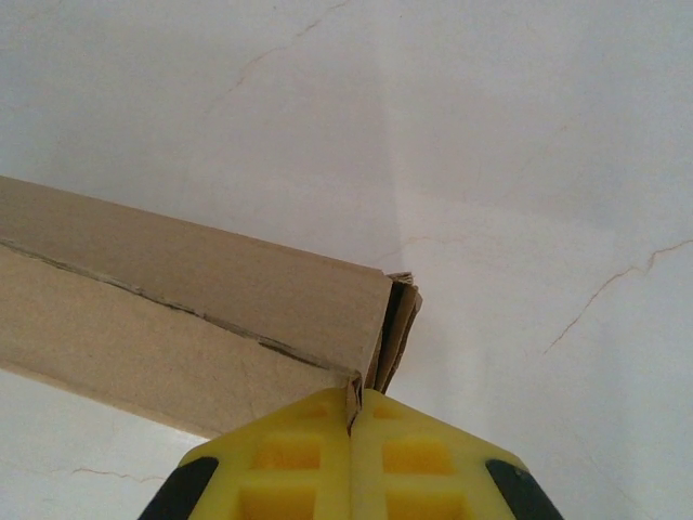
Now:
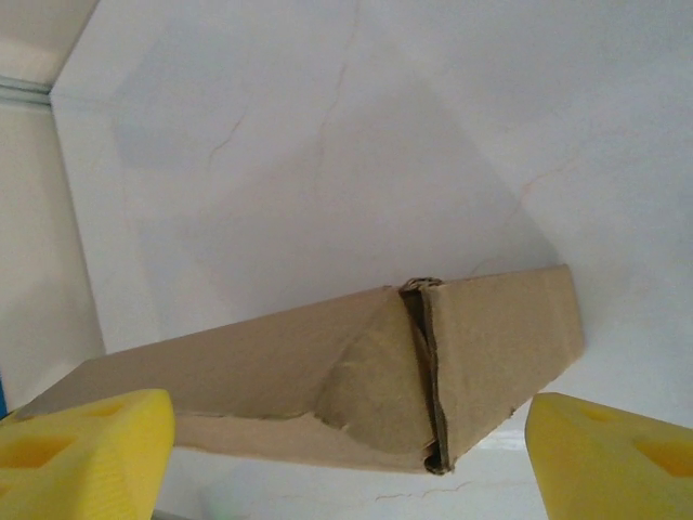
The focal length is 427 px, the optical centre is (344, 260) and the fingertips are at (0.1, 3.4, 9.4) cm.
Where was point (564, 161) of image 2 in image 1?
[450, 237]
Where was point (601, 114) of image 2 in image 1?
[493, 220]
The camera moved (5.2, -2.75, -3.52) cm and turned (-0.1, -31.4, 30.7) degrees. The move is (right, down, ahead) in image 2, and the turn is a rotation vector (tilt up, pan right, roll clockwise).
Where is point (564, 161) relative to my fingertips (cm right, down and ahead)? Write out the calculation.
Match in image 1: (450, 237)
Lens distortion: small
Corrected for the turn = (450, 237) rotated by (0.1, 31.4, -30.7) degrees = (717, 83)
Shift in x = 717 − 564 = 153 px
Pixels from centre = 717 − 344 = 373 px
Depth = (focal length × move right − pixels from centre × move ahead) / shift = (427 × 5.2 − 373 × (-3.52)) / 153 = (2220.4 − (-1312.96)) / 153 = 3533.36 / 153 = 23.1 cm
Right of the camera = (x − centre x) × depth / focal length = (564 − 344) × 23.1 / 427 = 11.9 cm
Down from the camera = (y − centre y) × depth / focal length = (161 − 260) × 23.1 / 427 = -5.4 cm
Offset = (right, down, depth) − fingertips = (11.9, -5.4, 23.1) − (0.1, 3.4, 9.4) = (11.8, -8.8, 13.7) cm
Would the fingertips close on that exact spot? no
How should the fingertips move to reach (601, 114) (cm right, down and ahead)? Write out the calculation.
Match in image 1: (493, 220)
Lens distortion: small
Corrected for the turn = (493, 220) rotated by (0.1, 31.4, -30.7) degrees = (774, 20)
Shift in x = 774 − 601 = 173 px
Pixels from centre = 774 − 344 = 430 px
Depth = (focal length × move right − pixels from centre × move ahead) / shift = (427 × 5.2 − 430 × (-3.52)) / 173 = (2220.4 − (-1513.6)) / 173 = 3734 / 173 = 21.6 cm
Right of the camera ≈ 13.2 cm
Down from the camera ≈ -7.5 cm
Offset = (right, down, depth) − fingertips = (13.2, -7.5, 21.6) − (0.1, 3.4, 9.4) = (13.1, -10.9, 12.2) cm
Would the fingertips close on that exact spot? no
